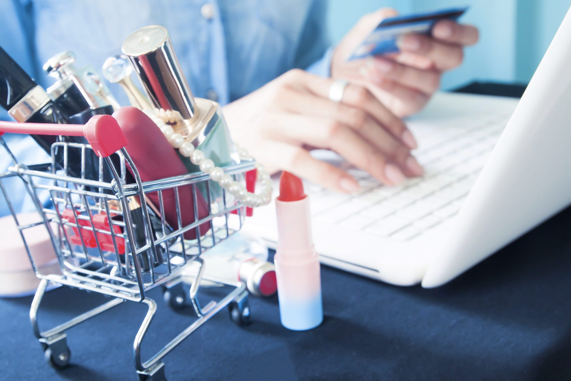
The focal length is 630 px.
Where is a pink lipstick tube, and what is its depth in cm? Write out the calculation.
Position in the image: (297, 266)
Endpoints: (288, 174), (303, 329)
Size in the image = √((303 - 288)² + (329 - 174)²) = 156 px
Actual size ≈ 7.4 cm
Distance = focal length × actual size / size in the image = 630 × 7.4 / 156 = 29.9 cm
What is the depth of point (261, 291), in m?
0.326
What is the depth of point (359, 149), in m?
0.422
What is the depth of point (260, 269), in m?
0.328
